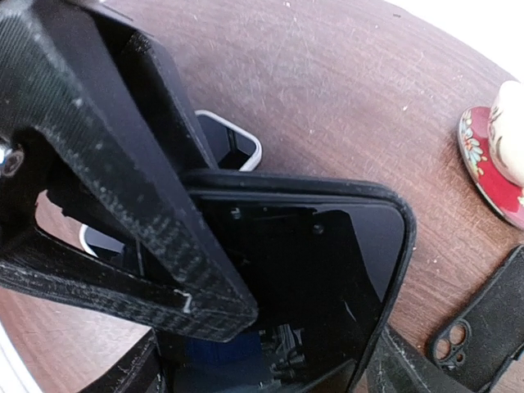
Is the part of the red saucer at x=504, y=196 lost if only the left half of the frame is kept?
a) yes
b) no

a

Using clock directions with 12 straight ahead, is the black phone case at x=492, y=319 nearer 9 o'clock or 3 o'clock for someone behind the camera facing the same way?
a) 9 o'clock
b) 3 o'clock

b

